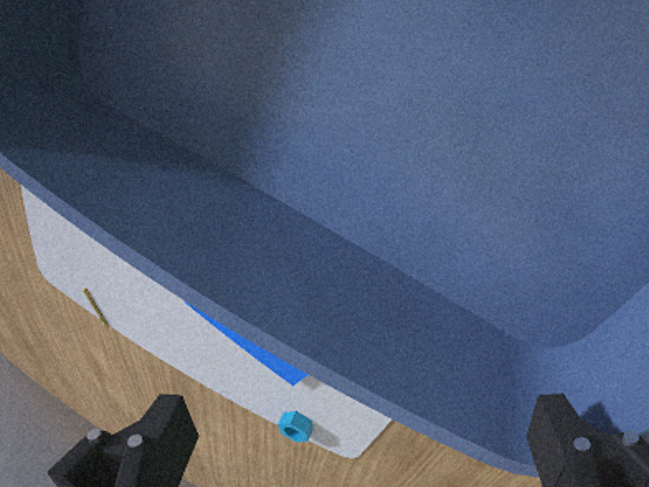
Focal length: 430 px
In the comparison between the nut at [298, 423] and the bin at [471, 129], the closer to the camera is the bin.
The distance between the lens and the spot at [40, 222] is 254 mm.
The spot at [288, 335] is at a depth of 120 mm.
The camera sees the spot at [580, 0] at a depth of 88 mm.
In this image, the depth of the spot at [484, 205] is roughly 132 mm.
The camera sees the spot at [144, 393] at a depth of 335 mm.
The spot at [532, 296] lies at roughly 141 mm from the camera.
